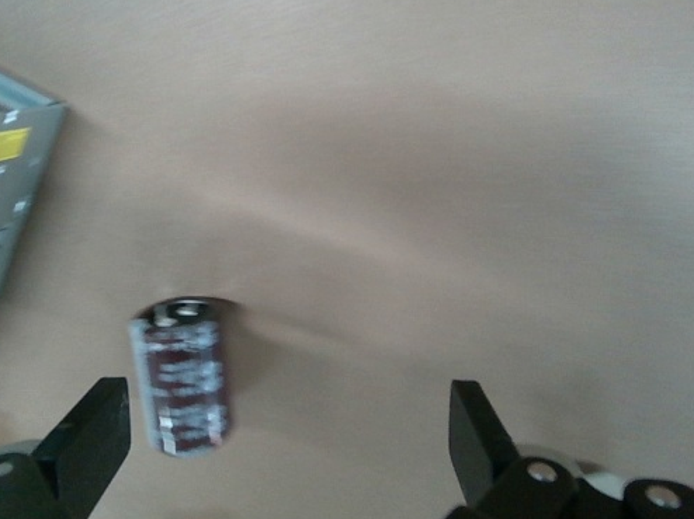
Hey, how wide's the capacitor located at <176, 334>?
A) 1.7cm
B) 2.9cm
B

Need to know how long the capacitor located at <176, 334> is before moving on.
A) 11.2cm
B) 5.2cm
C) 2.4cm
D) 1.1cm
B

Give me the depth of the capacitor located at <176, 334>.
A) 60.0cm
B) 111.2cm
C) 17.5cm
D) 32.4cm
C

